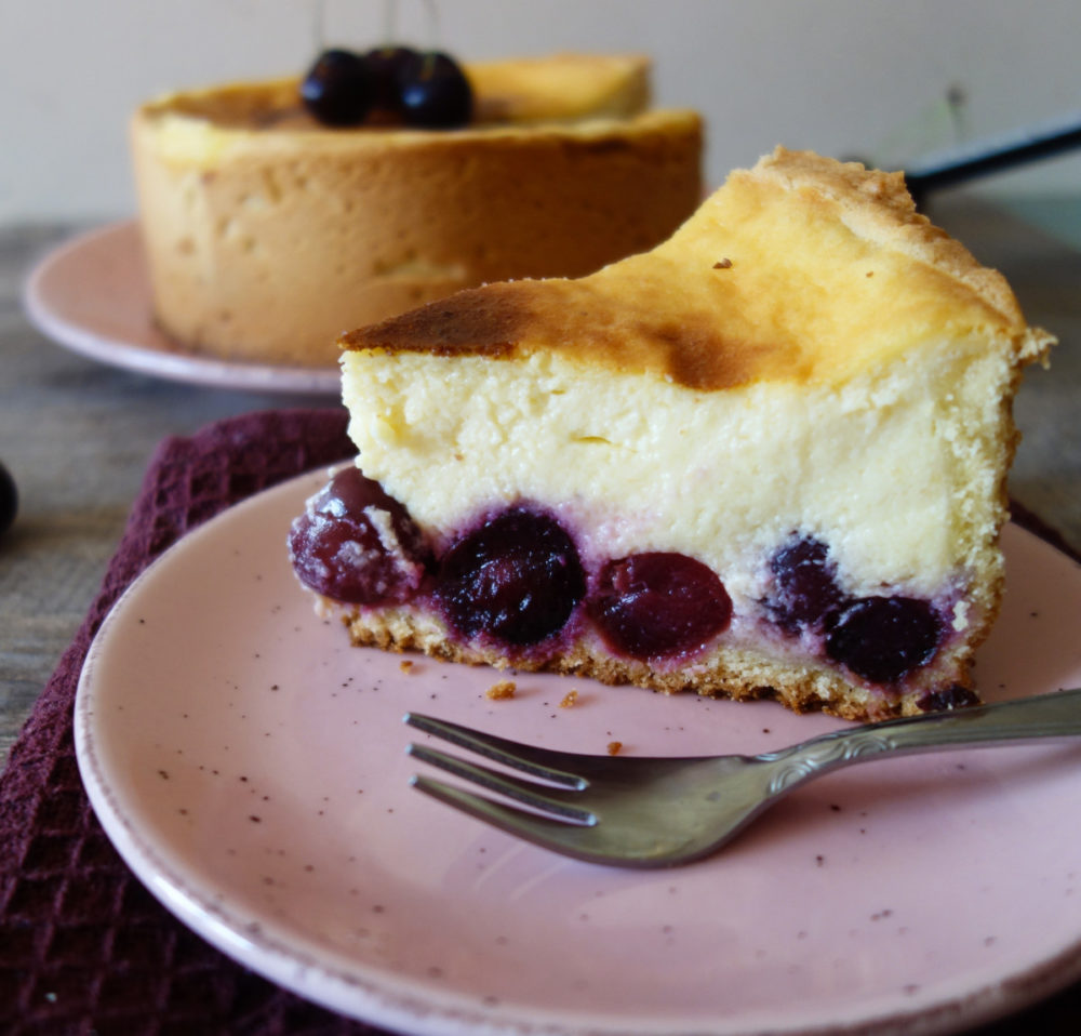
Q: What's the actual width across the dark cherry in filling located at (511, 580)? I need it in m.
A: Something like 0.021 meters.
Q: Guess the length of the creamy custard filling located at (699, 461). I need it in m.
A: It's about 0.097 meters long.
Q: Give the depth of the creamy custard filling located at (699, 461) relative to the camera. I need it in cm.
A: About 27.4 centimeters.
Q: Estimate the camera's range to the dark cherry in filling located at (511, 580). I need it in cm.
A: Maybe 28.9 centimeters.
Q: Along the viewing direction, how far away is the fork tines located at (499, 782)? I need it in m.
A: Depth: 0.241 meters.
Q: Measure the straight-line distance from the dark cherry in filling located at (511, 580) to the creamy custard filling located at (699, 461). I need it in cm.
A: That's roughly 3.7 centimeters.
